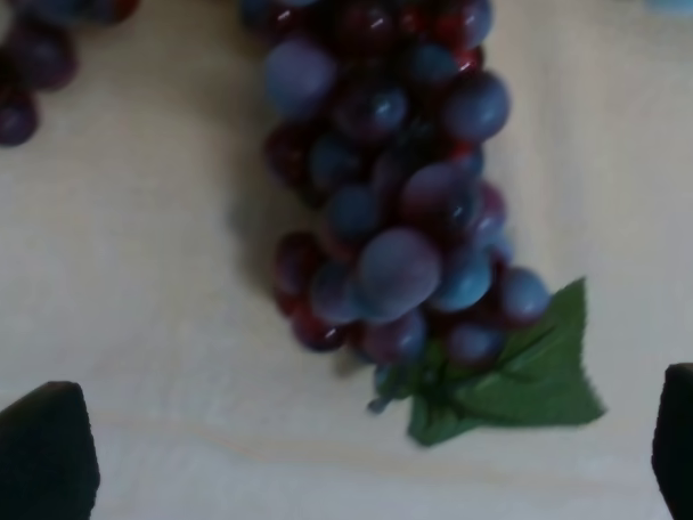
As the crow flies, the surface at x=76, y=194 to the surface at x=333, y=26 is 91 millimetres.
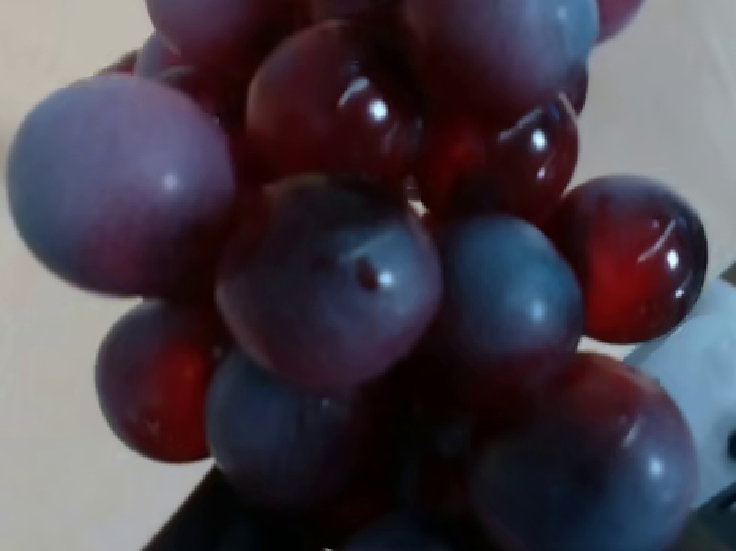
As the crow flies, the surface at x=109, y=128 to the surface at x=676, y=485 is 56 millimetres.
